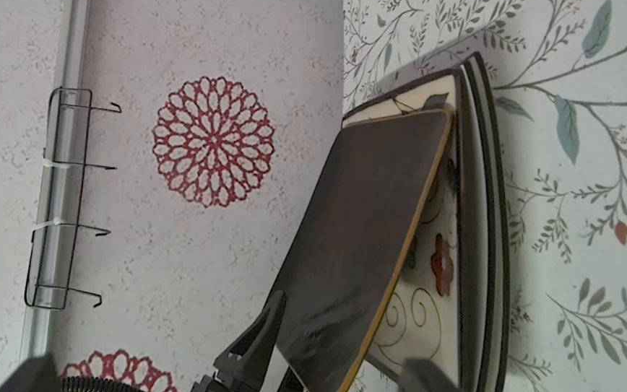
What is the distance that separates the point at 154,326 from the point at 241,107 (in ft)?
0.953

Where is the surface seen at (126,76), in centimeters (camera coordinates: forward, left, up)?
(61.2, 25.4, 15.1)

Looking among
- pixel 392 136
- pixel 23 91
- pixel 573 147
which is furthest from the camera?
pixel 23 91

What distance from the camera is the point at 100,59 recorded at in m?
0.601

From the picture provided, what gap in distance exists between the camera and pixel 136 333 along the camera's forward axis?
60.9cm

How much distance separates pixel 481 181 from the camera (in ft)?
1.107

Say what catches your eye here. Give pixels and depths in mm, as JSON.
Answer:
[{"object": "flower-painted plate", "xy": [412, 320], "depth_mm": 410}]

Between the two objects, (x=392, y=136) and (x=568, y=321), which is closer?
(x=568, y=321)

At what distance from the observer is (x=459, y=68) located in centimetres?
34.1

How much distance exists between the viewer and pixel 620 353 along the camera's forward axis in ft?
0.947

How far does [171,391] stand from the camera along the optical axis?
62.2 centimetres

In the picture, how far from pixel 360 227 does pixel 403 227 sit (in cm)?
6.0

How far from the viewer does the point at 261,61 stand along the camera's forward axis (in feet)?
2.225

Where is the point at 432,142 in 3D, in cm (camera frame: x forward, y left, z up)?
(35.3, -7.9, 3.7)

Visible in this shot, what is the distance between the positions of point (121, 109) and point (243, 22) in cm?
21.0

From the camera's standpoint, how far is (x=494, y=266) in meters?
0.335

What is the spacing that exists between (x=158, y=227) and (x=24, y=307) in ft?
0.596

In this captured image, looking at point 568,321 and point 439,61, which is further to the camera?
point 439,61
